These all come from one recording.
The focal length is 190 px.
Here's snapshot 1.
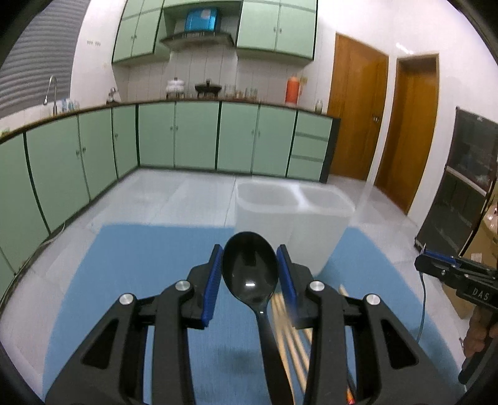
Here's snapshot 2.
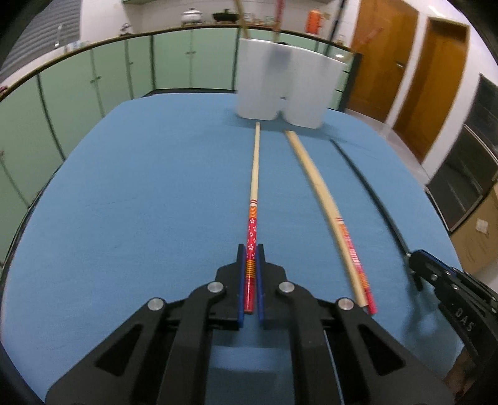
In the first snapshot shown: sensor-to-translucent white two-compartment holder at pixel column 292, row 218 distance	21 centimetres.
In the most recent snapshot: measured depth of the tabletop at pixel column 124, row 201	15 centimetres.
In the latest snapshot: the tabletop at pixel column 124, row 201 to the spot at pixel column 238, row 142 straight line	15 centimetres.
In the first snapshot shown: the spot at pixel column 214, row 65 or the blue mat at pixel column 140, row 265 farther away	The spot at pixel column 214, row 65.
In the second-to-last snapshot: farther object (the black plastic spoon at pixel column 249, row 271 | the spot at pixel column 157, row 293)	The spot at pixel column 157, row 293.
